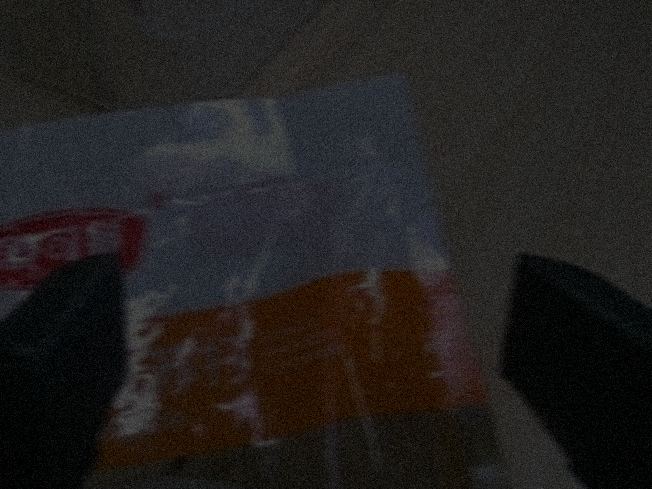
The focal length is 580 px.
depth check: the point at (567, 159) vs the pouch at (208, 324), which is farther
The point at (567, 159).
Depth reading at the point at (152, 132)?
That's 0.165 meters.
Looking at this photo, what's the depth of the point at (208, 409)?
Roughly 0.137 meters from the viewpoint.
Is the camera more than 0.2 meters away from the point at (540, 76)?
Yes
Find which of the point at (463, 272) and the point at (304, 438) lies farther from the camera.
The more distant is the point at (463, 272).
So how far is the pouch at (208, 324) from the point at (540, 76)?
I get 0.200 meters.
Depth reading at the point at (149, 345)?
Roughly 0.145 meters.
